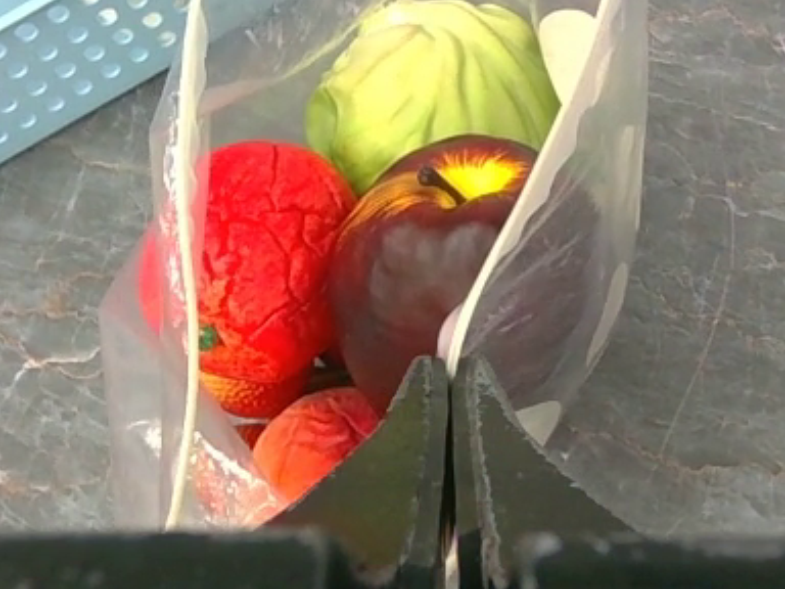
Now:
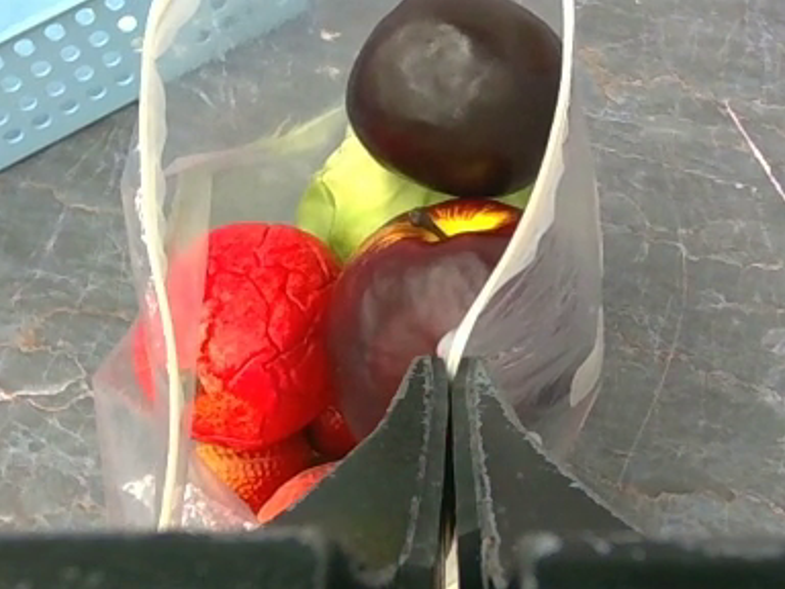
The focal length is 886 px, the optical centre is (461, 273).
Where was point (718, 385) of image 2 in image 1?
[766, 351]
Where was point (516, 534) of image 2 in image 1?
on the gripper
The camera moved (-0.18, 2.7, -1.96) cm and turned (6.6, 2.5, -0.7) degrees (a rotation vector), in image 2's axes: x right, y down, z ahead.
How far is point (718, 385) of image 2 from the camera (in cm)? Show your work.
Same point in image 1: (766, 351)
Lens distortion: small
Without the rotation = (766, 351) rotated by (-6.6, -2.5, 0.7) degrees = (727, 457)
Parallax in y = 457 − 385 = 72 px
Pixels from centre = 457 − 273 = 184 px
Depth = (focal length × move down − pixels from centre × move ahead) ÷ parallax = (886 × 2.7 − 184 × (-1.96)) ÷ 72 = (2392.2 − (-360.64)) ÷ 72 = 2752.84 ÷ 72 = 38.2 cm
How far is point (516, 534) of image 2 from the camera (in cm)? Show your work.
Same point in image 1: it moves with the camera, so can't triangulate
Depth ≈ 7.8 cm
